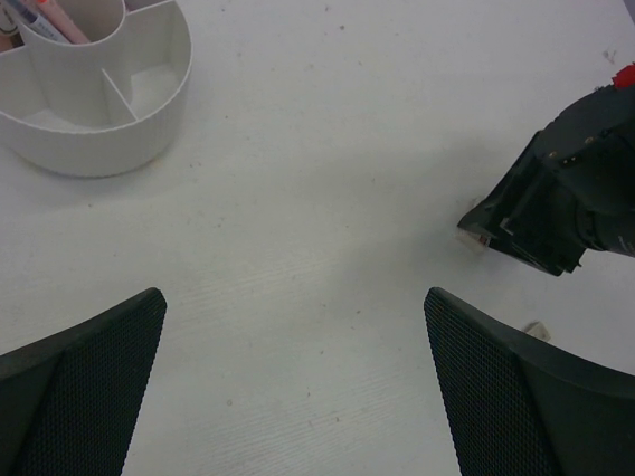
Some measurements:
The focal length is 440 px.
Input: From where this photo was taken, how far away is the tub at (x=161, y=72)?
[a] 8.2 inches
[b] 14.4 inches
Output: [b]
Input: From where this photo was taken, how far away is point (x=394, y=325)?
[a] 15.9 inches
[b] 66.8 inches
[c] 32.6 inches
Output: [a]
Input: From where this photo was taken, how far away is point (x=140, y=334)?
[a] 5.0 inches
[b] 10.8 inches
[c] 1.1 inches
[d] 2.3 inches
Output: [a]
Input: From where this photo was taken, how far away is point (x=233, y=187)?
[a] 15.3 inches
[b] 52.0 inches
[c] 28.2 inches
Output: [a]
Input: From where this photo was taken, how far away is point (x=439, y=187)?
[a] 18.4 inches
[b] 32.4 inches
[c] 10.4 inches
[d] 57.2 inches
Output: [a]
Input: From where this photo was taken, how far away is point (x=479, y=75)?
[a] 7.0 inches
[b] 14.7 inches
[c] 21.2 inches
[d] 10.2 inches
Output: [c]
